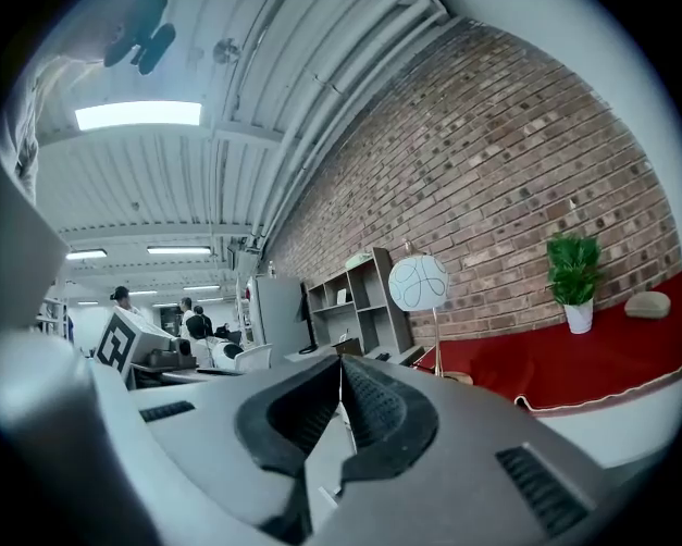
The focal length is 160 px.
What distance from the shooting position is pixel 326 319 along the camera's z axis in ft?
4.975

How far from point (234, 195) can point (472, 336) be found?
119.11 inches

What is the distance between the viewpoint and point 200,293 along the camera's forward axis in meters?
3.178

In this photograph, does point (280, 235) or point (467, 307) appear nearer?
point (467, 307)

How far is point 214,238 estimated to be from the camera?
8.858 feet

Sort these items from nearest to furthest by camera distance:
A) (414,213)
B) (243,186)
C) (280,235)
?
(414,213)
(243,186)
(280,235)

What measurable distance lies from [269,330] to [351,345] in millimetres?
1005

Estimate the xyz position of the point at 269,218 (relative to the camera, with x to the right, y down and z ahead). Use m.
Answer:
(-1.050, -0.806, 2.220)

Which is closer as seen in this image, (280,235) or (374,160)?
(374,160)

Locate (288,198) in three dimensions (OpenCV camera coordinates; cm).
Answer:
(-66.9, -95.7, 194.3)

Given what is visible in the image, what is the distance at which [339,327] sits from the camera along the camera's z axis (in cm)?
136.8

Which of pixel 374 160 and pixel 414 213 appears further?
pixel 374 160

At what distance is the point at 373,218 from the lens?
106.1 centimetres

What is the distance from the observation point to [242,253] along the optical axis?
3.160 meters

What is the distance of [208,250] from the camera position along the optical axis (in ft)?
8.360

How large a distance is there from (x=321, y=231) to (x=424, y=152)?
1.112 m

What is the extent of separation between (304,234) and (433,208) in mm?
1491

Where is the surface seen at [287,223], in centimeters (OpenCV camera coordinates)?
(-80.9, -75.3, 236.6)

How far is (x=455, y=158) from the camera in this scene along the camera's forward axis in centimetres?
60.9

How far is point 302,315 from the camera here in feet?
4.540

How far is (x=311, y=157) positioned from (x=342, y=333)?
1711mm

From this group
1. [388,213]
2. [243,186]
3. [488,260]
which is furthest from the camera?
[243,186]

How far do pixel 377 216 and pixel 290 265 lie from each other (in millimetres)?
1589
